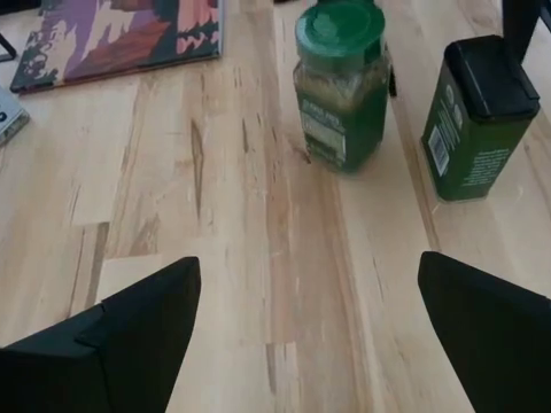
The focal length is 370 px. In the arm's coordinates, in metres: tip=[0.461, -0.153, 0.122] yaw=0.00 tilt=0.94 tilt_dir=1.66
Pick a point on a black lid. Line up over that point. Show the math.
Black lid: pixel (499, 95)
Going straight down, the gripper lands at: (323, 360)
Gap right in the image ≈ 0.094 m
Gap up in the image ≈ 0.101 m
Image right, in the arm's axes = (cos(yaw), sin(yaw)) = (cos(0.00), sin(0.00)) = (1.000, 0.000)
Image up, in the arm's axes = (-sin(yaw), cos(yaw)) = (0.000, 1.000)
Move = gap right × image right + gap up × image up = 0.094 × (1.000, 0.000) + 0.101 × (0.000, 1.000) = (0.094, 0.101) m
Target = tip + move = (0.461, -0.153) + (0.094, 0.101) = (0.555, -0.052) m
Length of the move = √(0.094² + 0.101²) = 0.138 m
Lined up to begin with (within 0.02 m)? 0.138 ≥ 0.02, so no
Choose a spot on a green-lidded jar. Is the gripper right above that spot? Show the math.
Green-lidded jar: pixel (341, 70)
Going straight down, the gripper lands at: (323, 360)
Gap right in the image ≈ 0.020 m
Gap up in the image ≈ 0.128 m
Image right, in the arm's axes = (cos(yaw), sin(yaw)) = (cos(0.00), sin(0.00)) = (1.000, 0.000)
Image up, in the arm's axes = (-sin(yaw), cos(yaw)) = (0.000, 1.000)
Move = gap right × image right + gap up × image up = 0.020 × (1.000, 0.000) + 0.128 × (0.000, 1.000) = (0.020, 0.128) m
Target = tip + move = (0.461, -0.153) + (0.020, 0.128) = (0.481, -0.025) m
Length of the move = √(0.020² + 0.128²) = 0.130 m
Lined up (within 0.02 m)? 0.130 ≥ 0.02, so no
